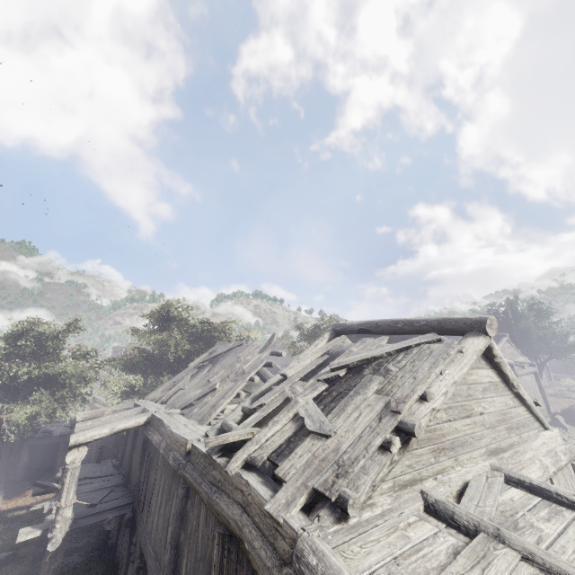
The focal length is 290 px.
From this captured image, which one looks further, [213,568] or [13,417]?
[13,417]

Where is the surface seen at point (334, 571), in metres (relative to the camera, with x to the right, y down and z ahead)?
(0.46, 2.78, 2.81)

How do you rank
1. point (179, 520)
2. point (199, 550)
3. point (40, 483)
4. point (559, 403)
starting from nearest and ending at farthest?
point (199, 550), point (179, 520), point (40, 483), point (559, 403)

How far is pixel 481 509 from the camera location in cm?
415

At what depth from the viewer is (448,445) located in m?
5.07

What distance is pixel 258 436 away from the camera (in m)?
5.45

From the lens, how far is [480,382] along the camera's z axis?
600 centimetres

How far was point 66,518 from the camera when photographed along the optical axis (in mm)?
8781

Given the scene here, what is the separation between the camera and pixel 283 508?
368cm

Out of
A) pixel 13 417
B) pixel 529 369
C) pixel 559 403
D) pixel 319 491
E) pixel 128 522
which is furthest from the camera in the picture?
pixel 559 403

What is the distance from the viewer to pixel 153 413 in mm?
10344

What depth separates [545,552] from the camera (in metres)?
3.24

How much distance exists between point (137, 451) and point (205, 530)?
7.50m

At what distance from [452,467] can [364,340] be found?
11.2 ft

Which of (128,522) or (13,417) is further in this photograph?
(13,417)

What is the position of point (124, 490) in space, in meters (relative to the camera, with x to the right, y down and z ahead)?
(-6.48, 8.05, 11.43)

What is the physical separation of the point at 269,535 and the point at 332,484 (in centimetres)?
105

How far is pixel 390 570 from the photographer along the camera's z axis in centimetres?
306

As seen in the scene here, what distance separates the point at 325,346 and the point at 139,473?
7.96 m

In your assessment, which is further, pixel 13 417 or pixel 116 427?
pixel 13 417

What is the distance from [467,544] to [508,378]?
4.32 m

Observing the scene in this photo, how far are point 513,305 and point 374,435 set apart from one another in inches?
1756

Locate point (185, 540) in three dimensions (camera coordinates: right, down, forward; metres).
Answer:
(-2.10, 5.20, 5.91)
